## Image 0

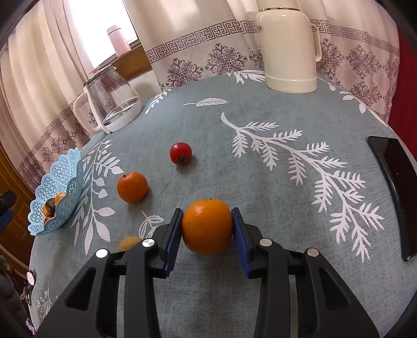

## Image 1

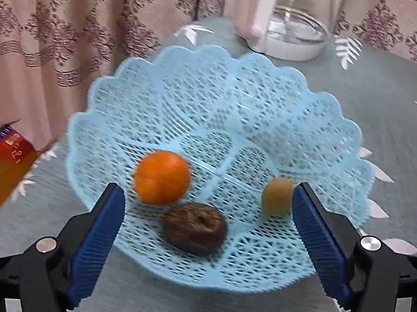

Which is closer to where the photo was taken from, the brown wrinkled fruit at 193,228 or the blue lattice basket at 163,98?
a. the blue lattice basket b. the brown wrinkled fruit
b

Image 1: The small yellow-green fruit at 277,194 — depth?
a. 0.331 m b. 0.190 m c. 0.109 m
b

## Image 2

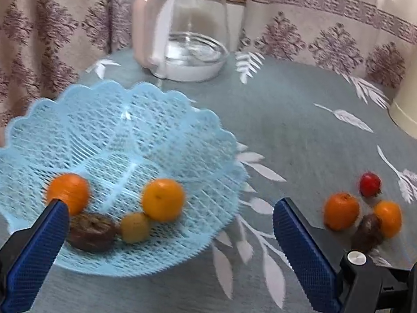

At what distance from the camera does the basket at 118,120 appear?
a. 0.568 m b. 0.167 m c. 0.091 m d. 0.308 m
d

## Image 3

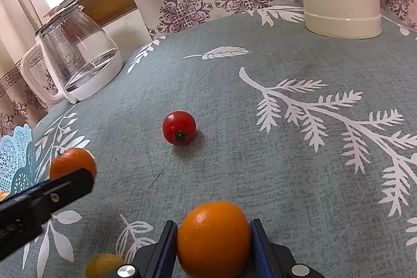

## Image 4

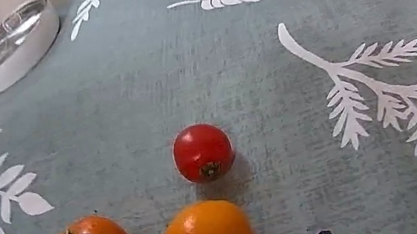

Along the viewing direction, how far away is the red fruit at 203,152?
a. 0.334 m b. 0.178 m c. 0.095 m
b

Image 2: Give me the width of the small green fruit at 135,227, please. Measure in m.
0.025 m.

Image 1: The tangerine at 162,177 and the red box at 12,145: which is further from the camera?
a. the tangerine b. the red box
b

